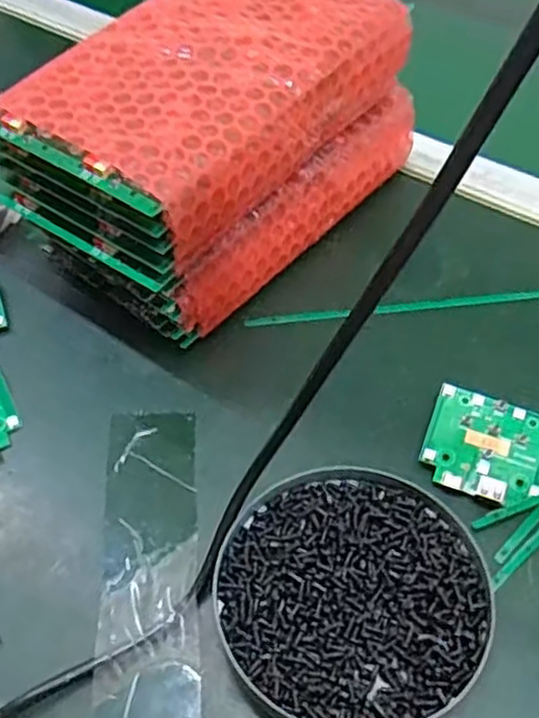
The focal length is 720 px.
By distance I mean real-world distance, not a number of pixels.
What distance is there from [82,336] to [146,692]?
20.2 centimetres

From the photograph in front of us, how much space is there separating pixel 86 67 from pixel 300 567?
0.271m

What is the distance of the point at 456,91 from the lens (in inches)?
29.75

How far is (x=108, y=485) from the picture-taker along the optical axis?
35.1 centimetres

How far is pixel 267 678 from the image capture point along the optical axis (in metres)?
0.277

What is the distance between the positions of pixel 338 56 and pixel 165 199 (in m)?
0.134

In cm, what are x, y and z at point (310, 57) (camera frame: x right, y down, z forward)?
(2.0, -15.2, 37.9)

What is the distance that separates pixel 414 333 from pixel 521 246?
104mm

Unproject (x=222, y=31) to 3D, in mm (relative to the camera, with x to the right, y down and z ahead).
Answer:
(-25, -169, 387)

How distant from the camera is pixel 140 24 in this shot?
1.309ft

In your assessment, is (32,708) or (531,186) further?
(531,186)

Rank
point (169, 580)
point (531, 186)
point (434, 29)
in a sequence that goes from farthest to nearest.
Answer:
point (434, 29) → point (531, 186) → point (169, 580)

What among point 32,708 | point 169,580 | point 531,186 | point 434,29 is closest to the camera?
point 32,708

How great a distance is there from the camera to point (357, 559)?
0.306 m

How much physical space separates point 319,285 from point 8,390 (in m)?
0.186

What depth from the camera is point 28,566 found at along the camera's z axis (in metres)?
0.326

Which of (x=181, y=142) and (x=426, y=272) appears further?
(x=426, y=272)

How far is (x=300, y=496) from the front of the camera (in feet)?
1.080

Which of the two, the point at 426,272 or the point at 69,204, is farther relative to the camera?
the point at 426,272

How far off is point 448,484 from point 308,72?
215mm

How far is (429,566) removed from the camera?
0.996 feet

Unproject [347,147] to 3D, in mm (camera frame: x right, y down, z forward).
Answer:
(45, -121, 429)

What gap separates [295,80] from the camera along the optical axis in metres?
0.369
